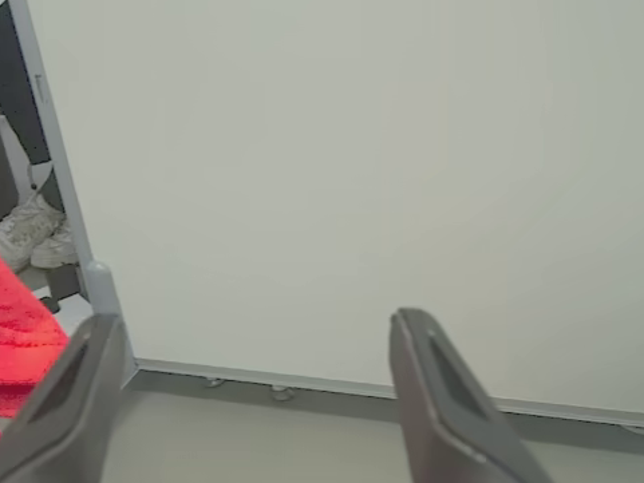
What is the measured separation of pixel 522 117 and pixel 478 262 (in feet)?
0.562

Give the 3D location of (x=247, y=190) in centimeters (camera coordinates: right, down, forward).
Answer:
(-9.3, -6.2, 80.2)

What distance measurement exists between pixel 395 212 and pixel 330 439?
0.346m

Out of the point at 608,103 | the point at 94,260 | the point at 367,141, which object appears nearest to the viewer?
the point at 608,103

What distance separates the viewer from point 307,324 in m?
0.867

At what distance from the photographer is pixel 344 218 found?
2.581 feet

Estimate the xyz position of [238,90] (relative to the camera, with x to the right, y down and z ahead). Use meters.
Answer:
(-0.095, -0.171, 0.748)

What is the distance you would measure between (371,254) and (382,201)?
0.070 m

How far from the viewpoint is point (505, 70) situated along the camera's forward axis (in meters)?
0.677

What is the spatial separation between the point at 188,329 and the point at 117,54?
1.269ft

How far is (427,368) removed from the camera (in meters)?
0.097

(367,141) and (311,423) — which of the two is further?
(311,423)

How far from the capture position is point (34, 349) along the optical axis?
16.9 centimetres

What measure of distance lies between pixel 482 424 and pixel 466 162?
66.2cm

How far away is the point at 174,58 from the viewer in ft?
2.455

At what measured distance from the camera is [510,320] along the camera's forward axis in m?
0.793

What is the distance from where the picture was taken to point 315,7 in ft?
2.265

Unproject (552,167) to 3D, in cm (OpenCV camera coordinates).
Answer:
(23.4, -7.4, 70.7)

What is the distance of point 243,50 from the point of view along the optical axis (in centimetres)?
72.7

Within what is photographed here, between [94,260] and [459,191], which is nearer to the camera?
[459,191]

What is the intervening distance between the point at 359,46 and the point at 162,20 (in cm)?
22.3

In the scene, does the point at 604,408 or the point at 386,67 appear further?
the point at 604,408

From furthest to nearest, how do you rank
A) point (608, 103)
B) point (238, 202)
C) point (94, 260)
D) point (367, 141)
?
point (94, 260) > point (238, 202) > point (367, 141) > point (608, 103)
